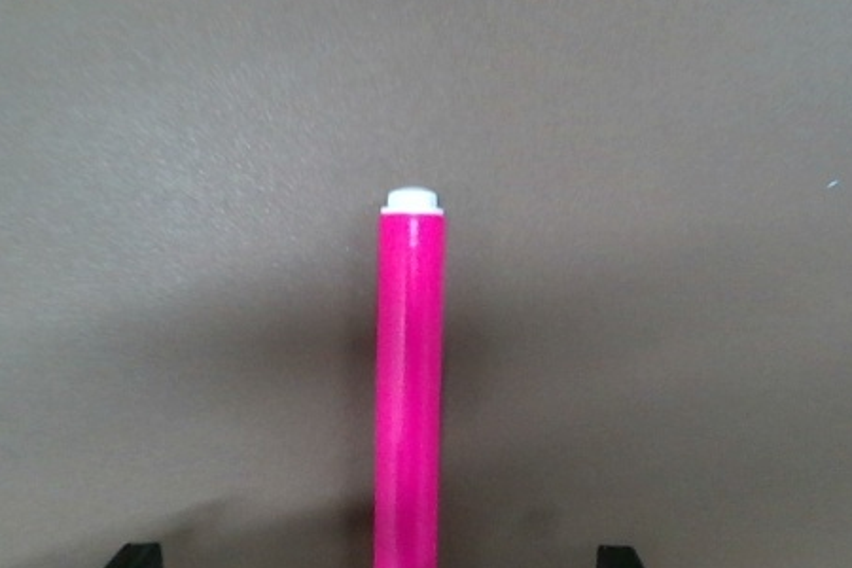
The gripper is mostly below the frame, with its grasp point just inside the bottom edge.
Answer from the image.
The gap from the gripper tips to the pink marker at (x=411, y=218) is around 3.0 in.
